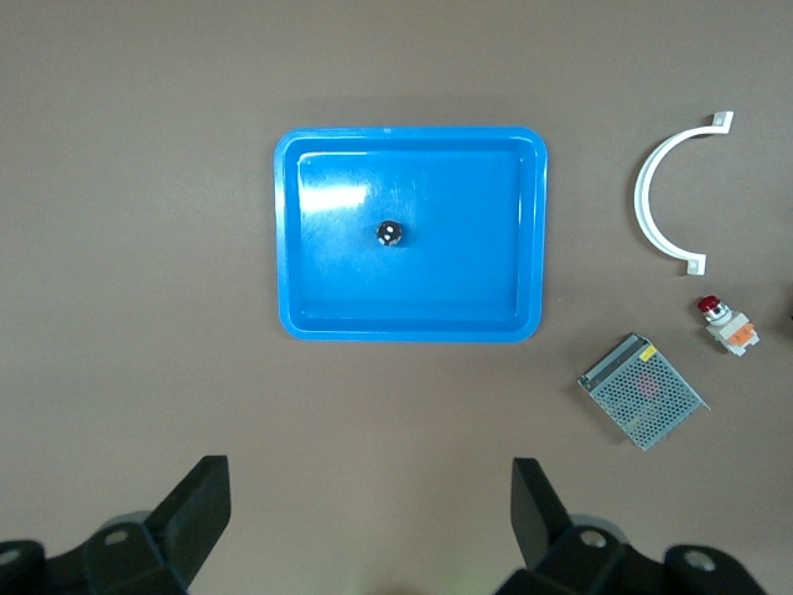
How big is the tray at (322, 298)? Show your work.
True size ≈ 33.4 cm
Edge pixels: (276, 235), (544, 235)
Size in the image = 544 − 276 = 268 px
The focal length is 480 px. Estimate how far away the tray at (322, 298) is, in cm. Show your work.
Depth = focal length × true size / size in the image = 480 × 33.4 / 268 = 59.8 cm
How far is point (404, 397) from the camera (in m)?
0.658
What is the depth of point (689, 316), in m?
0.629
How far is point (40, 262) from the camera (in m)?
0.646
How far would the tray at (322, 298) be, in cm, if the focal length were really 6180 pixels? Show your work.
Depth = focal length × true size / size in the image = 6180 × 33.4 / 268 = 770.2 cm
